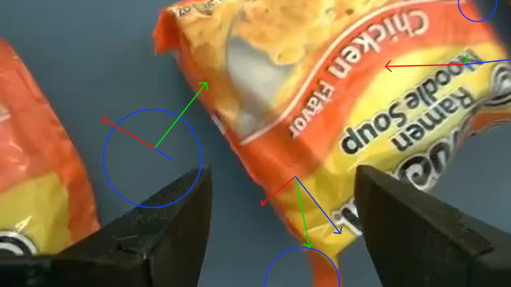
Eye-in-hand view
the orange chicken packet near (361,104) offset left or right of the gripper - Right 2.8cm
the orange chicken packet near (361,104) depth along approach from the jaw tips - 2.4cm
